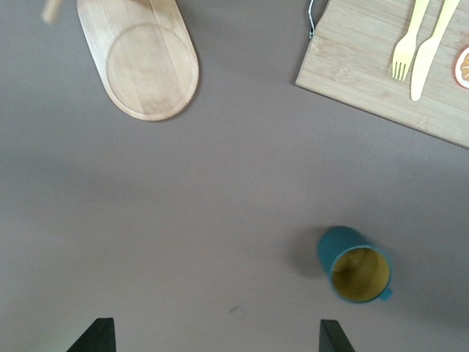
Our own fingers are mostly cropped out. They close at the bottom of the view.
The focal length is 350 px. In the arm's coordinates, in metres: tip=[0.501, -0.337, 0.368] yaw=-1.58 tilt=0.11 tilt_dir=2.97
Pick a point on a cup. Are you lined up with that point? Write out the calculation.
Cup: at (356, 266)
Where the gripper would land: (236, 199)
Error right in the image ≈ 0.180 m
Error up in the image ≈ -0.102 m
Image right, in the arm's axes = (cos(yaw), sin(yaw)) = (cos(-1.58), sin(-1.58)) = (-0.009, -1.000)
Image up, in the arm's axes = (-sin(yaw), cos(yaw)) = (1.000, -0.009)
Move = error right · image right + error up · image up = 0.180 · (-0.009, -1.000) + (-0.102) · (1.000, -0.009) = (-0.104, -0.179) m
New position = tip + move = (0.501, -0.337) + (-0.104, -0.179) = (0.397, -0.516) m
Length of the move = √((-0.104)² + (-0.179)²) = 0.207 m
Lined up (within 0.02 m)? 0.207 ≥ 0.02, so no
